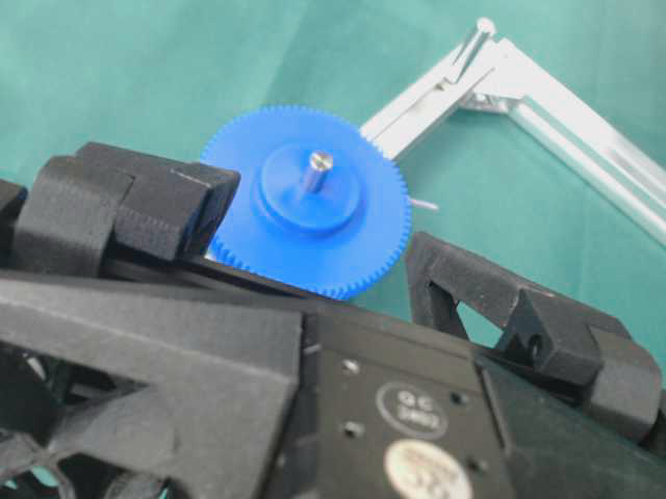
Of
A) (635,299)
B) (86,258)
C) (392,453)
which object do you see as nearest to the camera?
(392,453)

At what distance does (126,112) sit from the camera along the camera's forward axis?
424mm

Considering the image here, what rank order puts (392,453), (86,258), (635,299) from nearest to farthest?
1. (392,453)
2. (86,258)
3. (635,299)

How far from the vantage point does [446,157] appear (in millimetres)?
429

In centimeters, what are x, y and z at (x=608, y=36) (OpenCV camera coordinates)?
(21.4, -17.0, 51.6)

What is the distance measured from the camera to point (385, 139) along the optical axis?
16.14 inches

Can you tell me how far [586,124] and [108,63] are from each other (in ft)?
1.042

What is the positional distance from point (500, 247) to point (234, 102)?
0.623 ft

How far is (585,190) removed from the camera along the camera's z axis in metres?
0.438

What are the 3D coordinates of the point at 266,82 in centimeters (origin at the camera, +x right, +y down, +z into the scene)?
(-4.0, -11.5, 44.2)

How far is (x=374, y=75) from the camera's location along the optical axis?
451 mm

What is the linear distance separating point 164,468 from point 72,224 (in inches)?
1.95

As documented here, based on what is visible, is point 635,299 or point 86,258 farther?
point 635,299

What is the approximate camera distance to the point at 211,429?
90 mm

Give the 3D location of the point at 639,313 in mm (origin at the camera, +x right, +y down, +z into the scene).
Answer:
(185, 33, 402)

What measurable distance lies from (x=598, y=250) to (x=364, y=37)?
0.209 metres

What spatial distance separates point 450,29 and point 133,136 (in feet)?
0.763

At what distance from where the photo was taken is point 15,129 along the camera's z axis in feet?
1.351

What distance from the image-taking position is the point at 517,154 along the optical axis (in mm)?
436

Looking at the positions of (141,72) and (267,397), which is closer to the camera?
(267,397)

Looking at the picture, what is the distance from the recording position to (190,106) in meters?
0.429

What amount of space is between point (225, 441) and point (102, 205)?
2.05 inches

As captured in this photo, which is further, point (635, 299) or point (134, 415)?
point (635, 299)
